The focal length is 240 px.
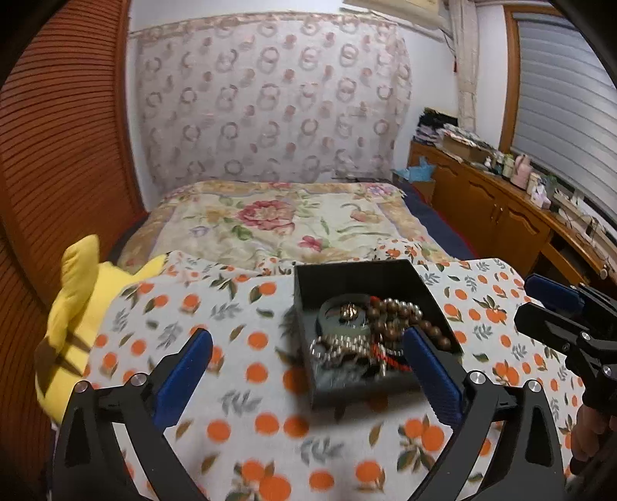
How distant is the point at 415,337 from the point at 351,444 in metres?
0.127

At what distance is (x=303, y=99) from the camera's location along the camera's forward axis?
1.561 meters

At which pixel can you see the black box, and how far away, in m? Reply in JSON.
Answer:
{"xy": [309, 285], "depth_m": 0.244}

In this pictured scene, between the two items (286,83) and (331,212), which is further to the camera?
(286,83)

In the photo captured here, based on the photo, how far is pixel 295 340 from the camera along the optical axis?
0.232 metres

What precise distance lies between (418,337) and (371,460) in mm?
132

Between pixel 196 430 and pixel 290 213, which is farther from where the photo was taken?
pixel 290 213

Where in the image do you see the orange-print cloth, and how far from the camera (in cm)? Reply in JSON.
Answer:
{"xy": [247, 389], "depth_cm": 18.6}

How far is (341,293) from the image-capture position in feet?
0.849

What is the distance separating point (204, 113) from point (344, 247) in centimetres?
160.4

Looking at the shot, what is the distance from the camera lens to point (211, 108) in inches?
57.55

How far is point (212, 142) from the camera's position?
1.637m

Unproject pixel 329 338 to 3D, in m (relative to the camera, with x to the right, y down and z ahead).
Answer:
(0.020, 0.071, 0.216)

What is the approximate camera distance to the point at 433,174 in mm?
1669

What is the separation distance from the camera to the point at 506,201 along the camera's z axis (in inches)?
40.13

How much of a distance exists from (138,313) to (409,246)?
0.694 m

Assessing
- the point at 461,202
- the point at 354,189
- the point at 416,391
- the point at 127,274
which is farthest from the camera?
the point at 461,202

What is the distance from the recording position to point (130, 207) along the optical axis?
34.08 inches

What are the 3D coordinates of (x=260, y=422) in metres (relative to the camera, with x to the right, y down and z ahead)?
(-0.040, 0.133, 0.162)
